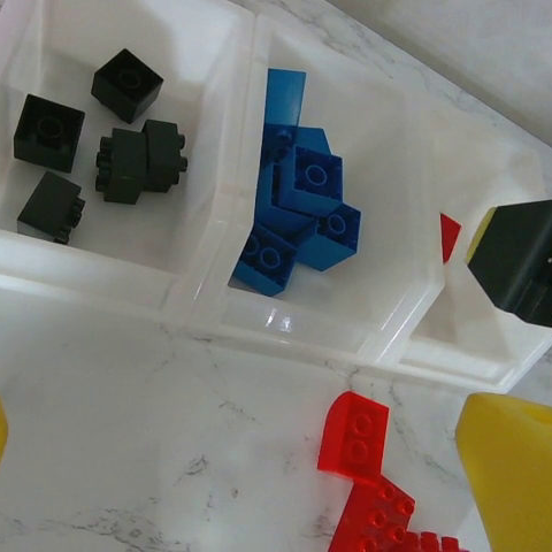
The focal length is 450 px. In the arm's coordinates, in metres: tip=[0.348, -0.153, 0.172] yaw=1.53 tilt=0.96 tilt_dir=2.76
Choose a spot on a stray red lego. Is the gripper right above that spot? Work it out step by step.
Stray red lego: pixel (354, 437)
Where the gripper would land: (98, 431)
Gap right in the picture ≈ 0.145 m
Gap up in the picture ≈ 0.000 m
Picture right, in the arm's axes = (cos(yaw), sin(yaw)) = (cos(1.53), sin(1.53)) = (0.041, 0.999)
Picture up, in the arm's axes = (-sin(yaw), cos(yaw)) = (-0.999, 0.041)
Move = gap right × picture right + gap up × picture up = 0.145 × (0.041, 0.999) + 0.000 × (-0.999, 0.041) = (0.006, 0.145) m
New position = tip + move = (0.348, -0.153) + (0.006, 0.145) = (0.354, -0.008) m
Length of the move = √(0.006² + 0.145²) = 0.145 m
Lined up (within 0.02 m)? 0.145 ≥ 0.02, so no
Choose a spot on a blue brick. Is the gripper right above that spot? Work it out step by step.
Blue brick: pixel (311, 186)
Where the gripper would land: (98, 431)
Gap right in the picture ≈ 0.093 m
Gap up in the picture ≈ 0.133 m
Picture right, in the arm's axes = (cos(yaw), sin(yaw)) = (cos(1.53), sin(1.53)) = (0.041, 0.999)
Picture up, in the arm's axes = (-sin(yaw), cos(yaw)) = (-0.999, 0.041)
Move = gap right × picture right + gap up × picture up = 0.093 × (0.041, 0.999) + 0.133 × (-0.999, 0.041) = (-0.129, 0.098) m
New position = tip + move = (0.348, -0.153) + (-0.129, 0.098) = (0.219, -0.055) m
Length of the move = √((-0.129)² + 0.098²) = 0.162 m
Lined up (within 0.02 m)? 0.162 ≥ 0.02, so no
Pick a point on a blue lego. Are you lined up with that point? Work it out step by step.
Blue lego: pixel (328, 242)
Where the gripper would land: (98, 431)
Gap right in the picture ≈ 0.119 m
Gap up in the picture ≈ 0.112 m
Picture right, in the arm's axes = (cos(yaw), sin(yaw)) = (cos(1.53), sin(1.53)) = (0.041, 0.999)
Picture up, in the arm's axes = (-sin(yaw), cos(yaw)) = (-0.999, 0.041)
Move = gap right × picture right + gap up × picture up = 0.119 × (0.041, 0.999) + 0.112 × (-0.999, 0.041) = (-0.107, 0.123) m
New position = tip + move = (0.348, -0.153) + (-0.107, 0.123) = (0.241, -0.030) m
Length of the move = √((-0.107)² + 0.123²) = 0.163 m
Lined up (within 0.02 m)? 0.163 ≥ 0.02, so no
